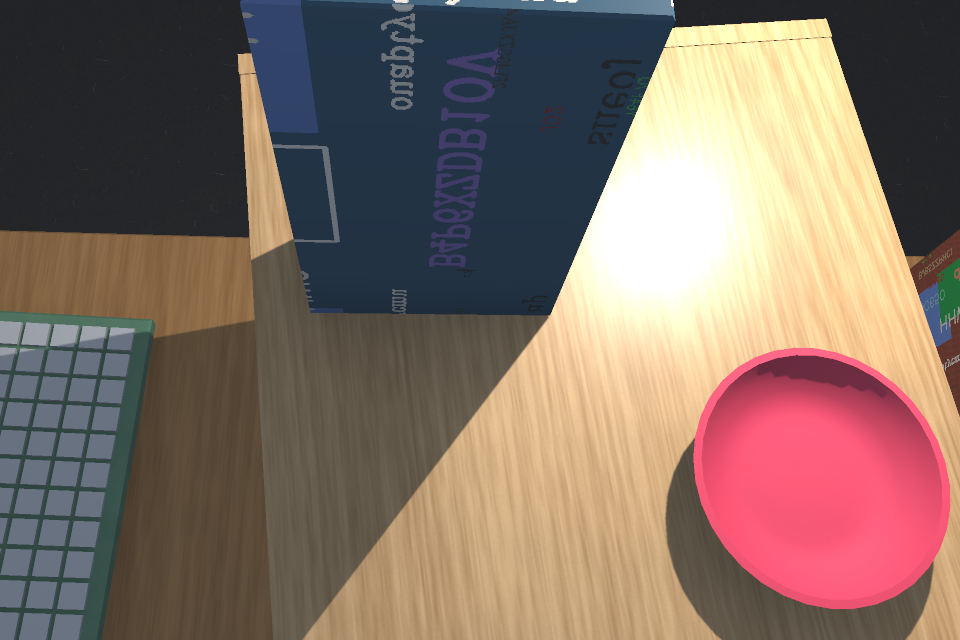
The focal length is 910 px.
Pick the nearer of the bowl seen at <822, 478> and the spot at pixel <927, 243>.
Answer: bowl seen at <822, 478>
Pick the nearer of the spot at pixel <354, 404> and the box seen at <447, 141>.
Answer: box seen at <447, 141>
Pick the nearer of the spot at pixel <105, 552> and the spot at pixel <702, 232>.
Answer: spot at pixel <702, 232>
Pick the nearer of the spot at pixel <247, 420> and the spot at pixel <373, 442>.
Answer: spot at pixel <373, 442>
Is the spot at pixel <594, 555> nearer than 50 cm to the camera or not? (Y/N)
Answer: Y
